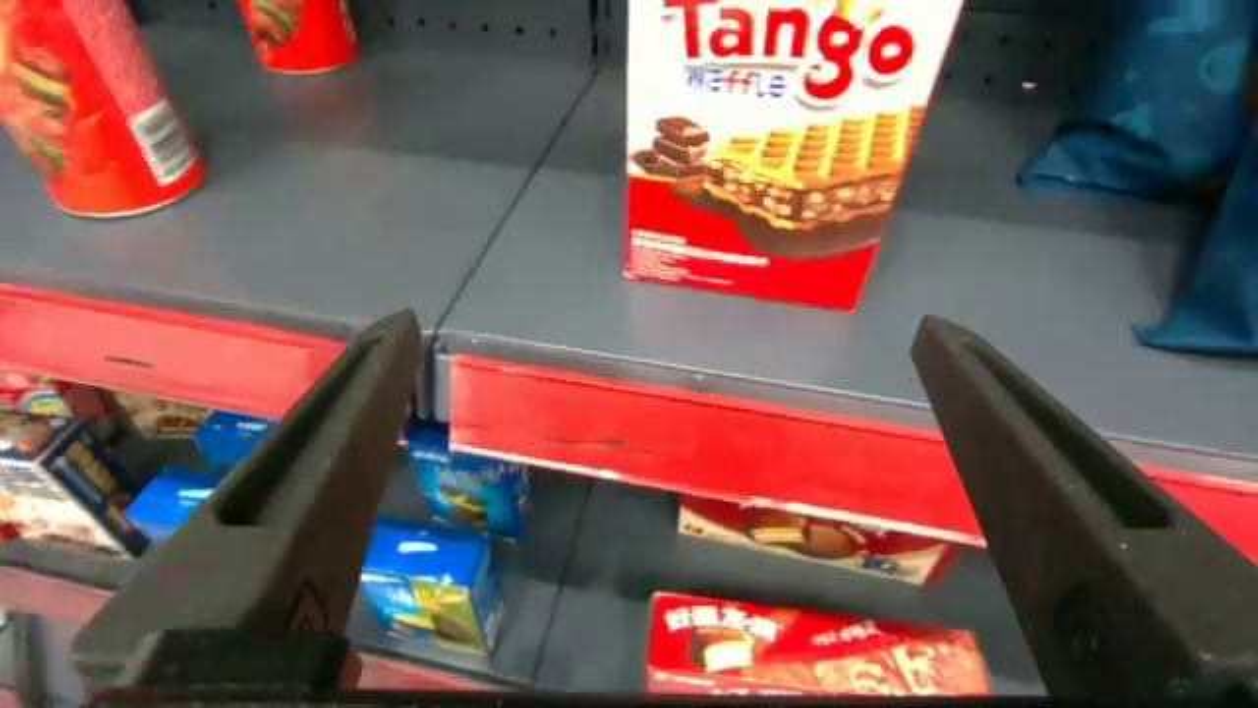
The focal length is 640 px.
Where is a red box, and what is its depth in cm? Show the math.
Position in the image: (816, 640)
Endpoints: (648, 641), (980, 653)
Span in the image = √((980 - 648)² + (653 - 641)²) = 332 px
Real span ≈ 26.1 cm
Distance from the camera = focal length · real span / span in the image = 640 · 26.1 / 332 = 50.3 cm
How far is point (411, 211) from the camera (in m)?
0.342
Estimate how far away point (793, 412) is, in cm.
25.2
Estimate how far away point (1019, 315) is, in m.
0.286
